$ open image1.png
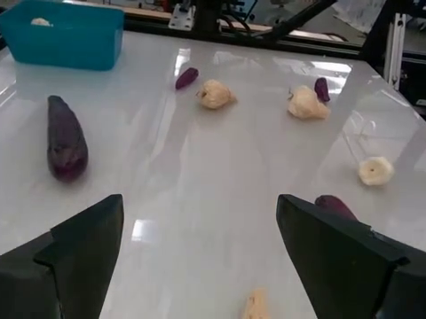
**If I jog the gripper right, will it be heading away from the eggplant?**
yes

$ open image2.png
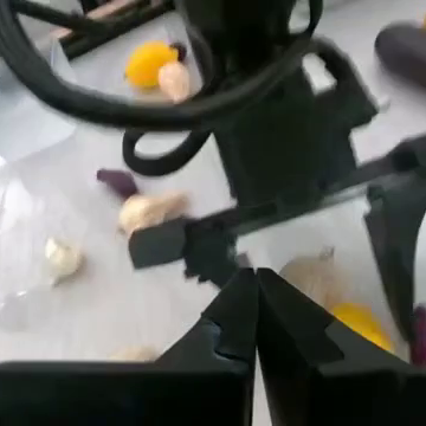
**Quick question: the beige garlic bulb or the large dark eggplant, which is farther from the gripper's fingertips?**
the beige garlic bulb

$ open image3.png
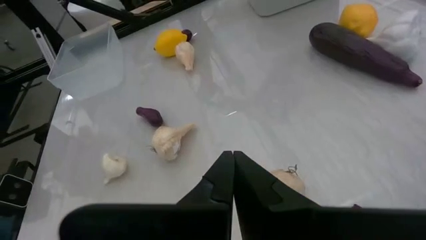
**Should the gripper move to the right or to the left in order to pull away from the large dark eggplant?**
left

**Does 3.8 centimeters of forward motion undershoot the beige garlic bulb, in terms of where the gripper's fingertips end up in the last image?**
yes

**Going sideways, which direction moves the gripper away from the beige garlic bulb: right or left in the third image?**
left

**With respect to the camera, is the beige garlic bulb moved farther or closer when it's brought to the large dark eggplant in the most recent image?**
farther

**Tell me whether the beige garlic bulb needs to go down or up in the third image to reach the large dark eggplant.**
up

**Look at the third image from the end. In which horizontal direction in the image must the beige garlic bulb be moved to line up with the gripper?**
left

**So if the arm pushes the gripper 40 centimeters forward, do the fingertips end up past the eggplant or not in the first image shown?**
yes

